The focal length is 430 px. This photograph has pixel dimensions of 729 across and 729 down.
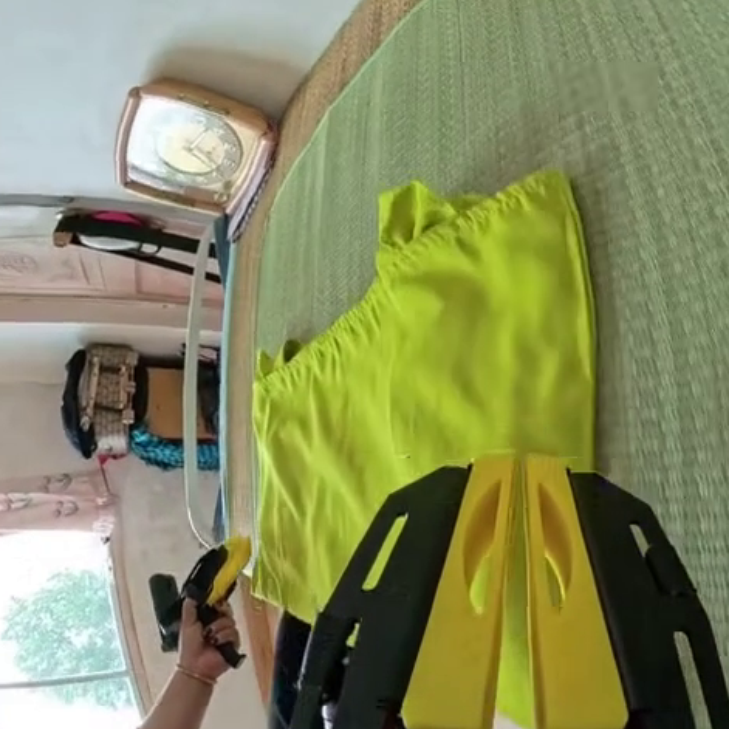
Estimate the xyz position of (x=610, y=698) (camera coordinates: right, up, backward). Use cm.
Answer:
(3.4, -5.0, -4.4)

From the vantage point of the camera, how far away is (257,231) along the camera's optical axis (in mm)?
937

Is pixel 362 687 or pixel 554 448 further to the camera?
pixel 554 448

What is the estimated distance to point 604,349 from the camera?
18.8cm

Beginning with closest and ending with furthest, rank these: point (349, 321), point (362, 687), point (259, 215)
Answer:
1. point (362, 687)
2. point (349, 321)
3. point (259, 215)

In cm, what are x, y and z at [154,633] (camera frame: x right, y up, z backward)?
(-148.8, -156.1, -238.4)

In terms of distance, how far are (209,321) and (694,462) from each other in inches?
85.95

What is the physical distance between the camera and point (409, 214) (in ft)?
0.987

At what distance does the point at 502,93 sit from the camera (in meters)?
0.294

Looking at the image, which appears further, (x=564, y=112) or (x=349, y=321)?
(x=349, y=321)

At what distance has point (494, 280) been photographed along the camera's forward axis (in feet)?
0.781

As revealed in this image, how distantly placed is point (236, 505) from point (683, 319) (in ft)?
3.024

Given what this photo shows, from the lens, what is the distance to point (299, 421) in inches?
21.19

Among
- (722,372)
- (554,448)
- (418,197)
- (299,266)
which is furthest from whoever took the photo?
(299,266)

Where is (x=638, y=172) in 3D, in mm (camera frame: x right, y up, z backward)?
(127, 106, -184)

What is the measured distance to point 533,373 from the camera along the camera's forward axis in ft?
0.690

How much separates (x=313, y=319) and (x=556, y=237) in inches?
15.39

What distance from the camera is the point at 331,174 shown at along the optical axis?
1.903 feet

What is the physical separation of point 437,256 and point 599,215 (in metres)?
0.106

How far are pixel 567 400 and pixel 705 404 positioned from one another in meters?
0.068

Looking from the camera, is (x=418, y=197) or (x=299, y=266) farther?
(x=299, y=266)

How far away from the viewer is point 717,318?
13.8 cm

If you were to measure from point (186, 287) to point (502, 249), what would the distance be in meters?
1.845
